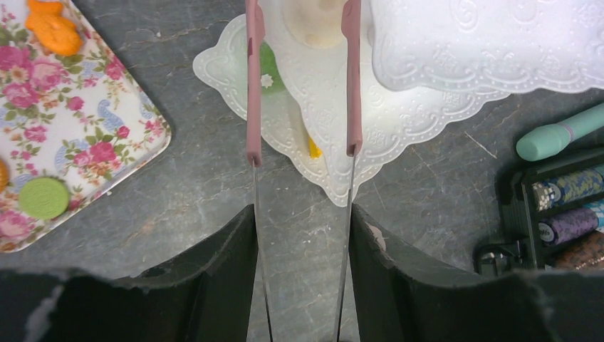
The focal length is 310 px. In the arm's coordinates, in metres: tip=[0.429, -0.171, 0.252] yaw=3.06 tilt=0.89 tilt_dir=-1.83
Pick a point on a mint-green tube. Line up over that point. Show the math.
Mint-green tube: pixel (546, 140)
Where the gripper would land: (263, 184)
Offset right in the image: about 0.388 m
Offset up in the image: about 0.056 m
Image right, in the arm's axes = (cos(yaw), sin(yaw)) = (cos(3.06), sin(3.06)) = (-0.997, 0.082)
Image up, in the arm's axes = (-sin(yaw), cos(yaw)) = (-0.082, -0.997)
Move = offset right * image right + offset up * image up = 0.388 * (-0.997, 0.082) + 0.056 * (-0.082, -0.997) = (-0.391, -0.024) m
New position = tip + move = (0.429, -0.171) + (-0.391, -0.024) = (0.038, -0.195) m
Length of the move = sqrt((-0.391)^2 + (-0.024)^2) = 0.392 m
Already lined up (within 0.02 m)? 0.392 >= 0.02, so no
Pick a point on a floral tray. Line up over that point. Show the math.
Floral tray: pixel (219, 64)
Where the gripper would land: (263, 184)
Offset right in the image: about -0.051 m
Offset up in the image: about 0.137 m
Image right, in the arm's axes = (cos(yaw), sin(yaw)) = (cos(3.06), sin(3.06)) = (-0.997, 0.082)
Image up, in the arm's axes = (-sin(yaw), cos(yaw)) = (-0.082, -0.997)
Move = offset right * image right + offset up * image up = -0.051 * (-0.997, 0.082) + 0.137 * (-0.082, -0.997) = (0.040, -0.141) m
New position = tip + move = (0.429, -0.171) + (0.040, -0.141) = (0.469, -0.312) m
Length of the move = sqrt(0.040^2 + (-0.141)^2) = 0.147 m
Already lined up (within 0.02 m)? 0.147 >= 0.02, so no
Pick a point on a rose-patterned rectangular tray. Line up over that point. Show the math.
Rose-patterned rectangular tray: pixel (85, 128)
Where the gripper would land: (263, 184)
Offset right in the image: about -0.192 m
Offset up in the image: about 0.064 m
Image right, in the arm's axes = (cos(yaw), sin(yaw)) = (cos(3.06), sin(3.06)) = (-0.997, 0.082)
Image up, in the arm's axes = (-sin(yaw), cos(yaw)) = (-0.082, -0.997)
Move = offset right * image right + offset up * image up = -0.192 * (-0.997, 0.082) + 0.064 * (-0.082, -0.997) = (0.186, -0.080) m
New position = tip + move = (0.429, -0.171) + (0.186, -0.080) = (0.615, -0.251) m
Length of the move = sqrt(0.186^2 + (-0.080)^2) = 0.202 m
Already lined up (within 0.02 m)? 0.202 >= 0.02, so no
